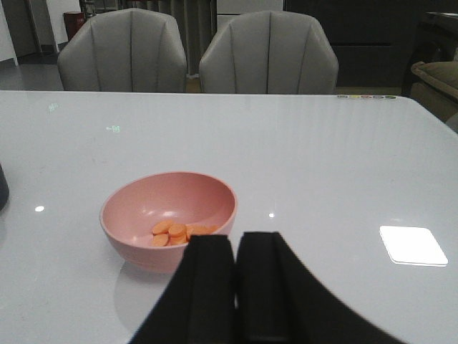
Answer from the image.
### Does the end effector need a leftward or rightward shift to align with the pink bowl seen at (x=187, y=197)?
Left.

### What's the approach distance from the fingertips to the pink bowl seen at (x=187, y=197)?
Roughly 282 mm.

